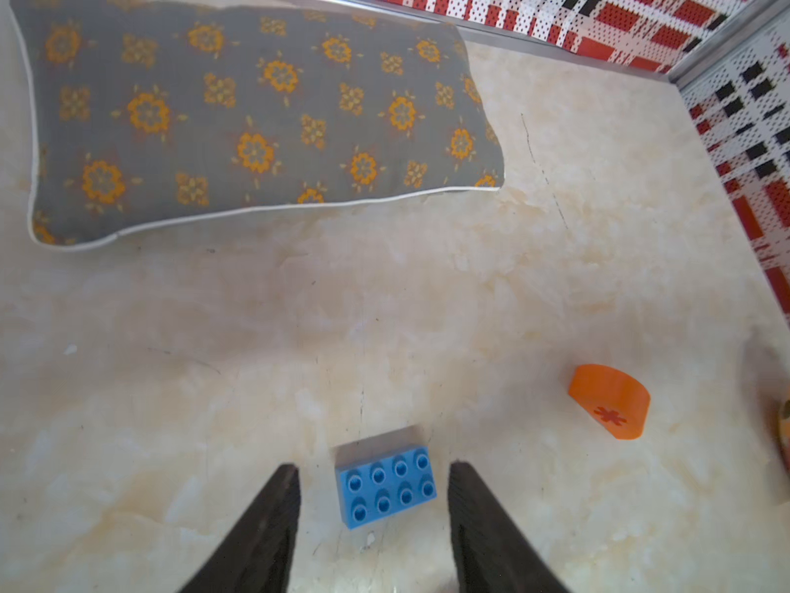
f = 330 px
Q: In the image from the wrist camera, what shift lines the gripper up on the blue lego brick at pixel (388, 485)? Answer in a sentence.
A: Shift 11 mm right and 118 mm down.
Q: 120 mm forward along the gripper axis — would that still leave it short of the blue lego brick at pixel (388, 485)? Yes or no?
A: No.
